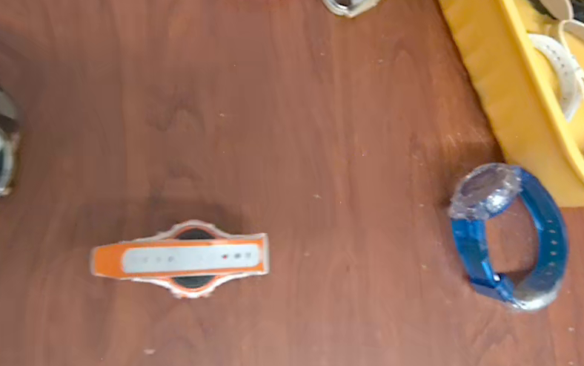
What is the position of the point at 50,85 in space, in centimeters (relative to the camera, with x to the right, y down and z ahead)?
(-11.8, -4.6, 25.1)

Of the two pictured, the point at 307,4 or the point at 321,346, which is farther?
the point at 307,4

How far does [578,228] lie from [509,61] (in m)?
0.121

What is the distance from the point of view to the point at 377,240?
27.9 cm

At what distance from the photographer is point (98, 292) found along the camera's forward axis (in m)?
0.244

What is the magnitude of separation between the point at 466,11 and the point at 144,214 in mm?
206

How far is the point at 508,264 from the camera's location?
296 mm

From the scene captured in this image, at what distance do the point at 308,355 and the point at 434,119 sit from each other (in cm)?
14.6

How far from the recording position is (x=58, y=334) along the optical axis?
23.8 cm

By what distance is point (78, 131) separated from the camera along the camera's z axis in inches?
9.87

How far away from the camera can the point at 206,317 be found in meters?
0.253

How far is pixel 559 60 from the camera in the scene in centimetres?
31.0

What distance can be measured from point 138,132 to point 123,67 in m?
0.033

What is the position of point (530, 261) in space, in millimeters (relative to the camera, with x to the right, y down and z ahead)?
(146, 44, 299)

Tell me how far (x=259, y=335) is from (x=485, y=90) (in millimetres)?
182

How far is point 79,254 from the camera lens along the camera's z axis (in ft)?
0.801

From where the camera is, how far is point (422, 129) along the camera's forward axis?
0.295m

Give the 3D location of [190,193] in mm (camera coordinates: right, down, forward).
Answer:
(-51, 4, 259)

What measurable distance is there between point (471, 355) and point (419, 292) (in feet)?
0.146

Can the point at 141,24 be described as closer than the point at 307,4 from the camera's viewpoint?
Yes
